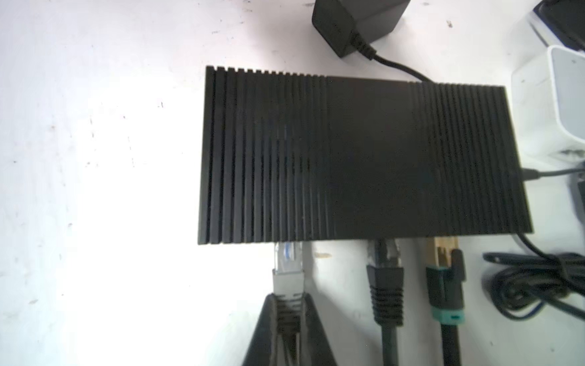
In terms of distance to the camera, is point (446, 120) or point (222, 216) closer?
point (222, 216)

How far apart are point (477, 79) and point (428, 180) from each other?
11.6cm

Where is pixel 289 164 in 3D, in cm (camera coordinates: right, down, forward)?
(-0.1, -0.7, 9.2)

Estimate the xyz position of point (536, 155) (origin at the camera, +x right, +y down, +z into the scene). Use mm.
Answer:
(146, -16, 136)

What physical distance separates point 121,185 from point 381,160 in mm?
121

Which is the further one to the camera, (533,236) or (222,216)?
(533,236)

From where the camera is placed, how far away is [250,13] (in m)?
0.145

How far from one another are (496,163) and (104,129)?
192 mm

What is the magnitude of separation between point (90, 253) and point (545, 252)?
0.231 meters

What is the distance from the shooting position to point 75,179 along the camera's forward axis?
10.2 centimetres

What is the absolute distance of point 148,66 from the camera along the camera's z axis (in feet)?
0.405

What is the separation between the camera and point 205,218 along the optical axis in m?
0.080

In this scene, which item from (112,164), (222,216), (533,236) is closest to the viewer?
(222,216)

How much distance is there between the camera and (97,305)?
9.1 centimetres

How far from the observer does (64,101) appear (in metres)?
0.111

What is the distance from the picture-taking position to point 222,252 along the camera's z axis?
0.103 m

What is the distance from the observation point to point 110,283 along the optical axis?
0.093 m

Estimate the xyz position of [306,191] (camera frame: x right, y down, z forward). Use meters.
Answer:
(0.006, 0.003, 0.090)

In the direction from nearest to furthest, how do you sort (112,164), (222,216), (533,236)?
(222,216) → (112,164) → (533,236)

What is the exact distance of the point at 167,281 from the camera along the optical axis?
0.317 ft

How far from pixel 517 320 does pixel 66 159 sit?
0.757 ft

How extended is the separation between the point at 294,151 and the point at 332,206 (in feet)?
0.087

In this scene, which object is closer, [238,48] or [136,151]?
[136,151]
